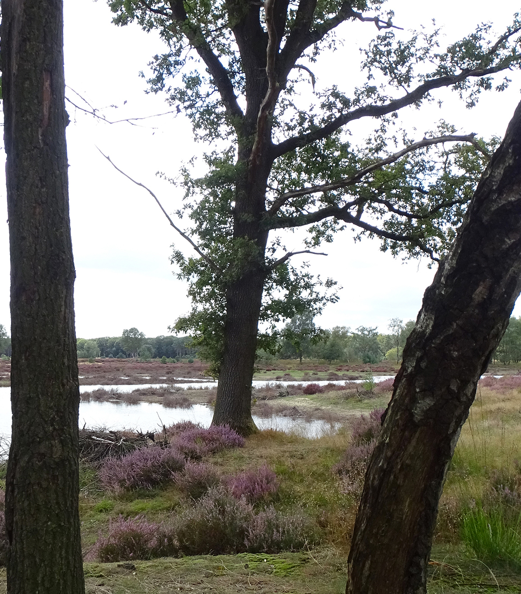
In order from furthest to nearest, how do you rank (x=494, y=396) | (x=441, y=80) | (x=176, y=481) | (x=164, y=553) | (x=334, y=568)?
(x=494, y=396) > (x=441, y=80) > (x=176, y=481) > (x=164, y=553) > (x=334, y=568)

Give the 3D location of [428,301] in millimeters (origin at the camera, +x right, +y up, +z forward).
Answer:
(592, -20, 2318)

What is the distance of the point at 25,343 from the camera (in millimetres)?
2478

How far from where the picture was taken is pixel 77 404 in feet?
8.57

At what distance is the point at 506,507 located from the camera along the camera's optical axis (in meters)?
6.34

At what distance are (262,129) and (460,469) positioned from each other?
656 cm

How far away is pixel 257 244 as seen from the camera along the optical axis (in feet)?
40.2

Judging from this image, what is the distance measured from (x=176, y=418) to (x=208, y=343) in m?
7.89

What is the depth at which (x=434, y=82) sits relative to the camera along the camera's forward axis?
12518 millimetres

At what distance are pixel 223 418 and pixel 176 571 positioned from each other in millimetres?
7755

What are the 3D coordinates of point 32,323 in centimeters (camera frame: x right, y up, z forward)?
(-88, -11, 247)

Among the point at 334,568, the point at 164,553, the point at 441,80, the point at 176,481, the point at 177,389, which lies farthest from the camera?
the point at 177,389

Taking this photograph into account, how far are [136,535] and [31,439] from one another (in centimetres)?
404

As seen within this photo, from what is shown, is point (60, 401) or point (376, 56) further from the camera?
point (376, 56)

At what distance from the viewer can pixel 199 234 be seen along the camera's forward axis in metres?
12.9

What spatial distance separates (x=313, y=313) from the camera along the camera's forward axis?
13337mm

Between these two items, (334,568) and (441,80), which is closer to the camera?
(334,568)

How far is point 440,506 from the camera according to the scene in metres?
6.03

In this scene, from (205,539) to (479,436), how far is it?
297 inches

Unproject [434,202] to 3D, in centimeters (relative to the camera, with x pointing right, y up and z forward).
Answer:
(336, 180, 1282)

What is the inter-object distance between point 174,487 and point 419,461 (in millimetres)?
7149

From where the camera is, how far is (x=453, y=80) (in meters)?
12.4

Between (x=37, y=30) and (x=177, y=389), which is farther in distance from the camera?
(x=177, y=389)
